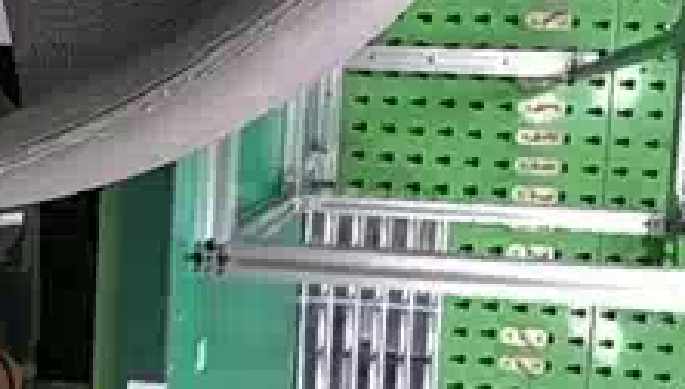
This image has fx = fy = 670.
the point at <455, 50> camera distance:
115 cm.
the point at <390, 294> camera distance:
106 cm.
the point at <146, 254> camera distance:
33 cm.
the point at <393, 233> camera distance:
104 cm.
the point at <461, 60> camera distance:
115 cm.
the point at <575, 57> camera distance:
114 cm.
